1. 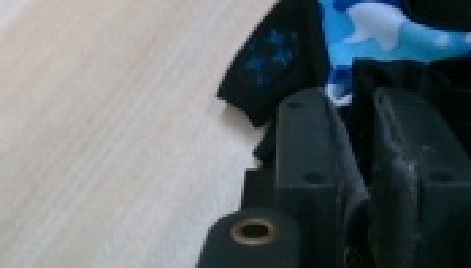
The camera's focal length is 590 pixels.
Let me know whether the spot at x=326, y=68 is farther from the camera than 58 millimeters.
yes
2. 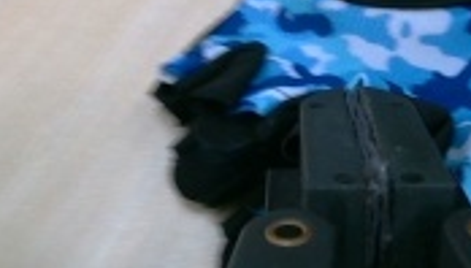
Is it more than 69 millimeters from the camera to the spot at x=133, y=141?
yes
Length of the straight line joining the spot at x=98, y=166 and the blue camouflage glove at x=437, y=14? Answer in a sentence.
The Euclidean distance from the spot at x=98, y=166 to the blue camouflage glove at x=437, y=14 measures 97 millimeters.
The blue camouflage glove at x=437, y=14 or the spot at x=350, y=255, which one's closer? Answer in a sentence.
In the comparison between the spot at x=350, y=255 and the blue camouflage glove at x=437, y=14, the closer to the camera is the spot at x=350, y=255.
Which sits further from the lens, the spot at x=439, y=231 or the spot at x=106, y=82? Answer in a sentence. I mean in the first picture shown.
Between the spot at x=439, y=231 and the spot at x=106, y=82, the one that lies farther from the camera is the spot at x=106, y=82.
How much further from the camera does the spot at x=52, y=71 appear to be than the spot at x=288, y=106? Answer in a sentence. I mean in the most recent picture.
Measured from the camera, the spot at x=52, y=71 sits behind the spot at x=288, y=106 by 51 millimeters.
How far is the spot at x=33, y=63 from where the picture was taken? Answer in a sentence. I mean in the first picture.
The range from the camera to the spot at x=33, y=63 is 160 millimeters.
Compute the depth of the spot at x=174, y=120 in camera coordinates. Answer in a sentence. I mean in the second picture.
The spot at x=174, y=120 sits 169 millimeters from the camera.
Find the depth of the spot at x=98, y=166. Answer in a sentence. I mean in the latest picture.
As far as I can tell, the spot at x=98, y=166 is 166 millimeters from the camera.
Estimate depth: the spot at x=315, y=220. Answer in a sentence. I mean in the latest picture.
Measured from the camera, the spot at x=315, y=220 is 73 millimeters away.
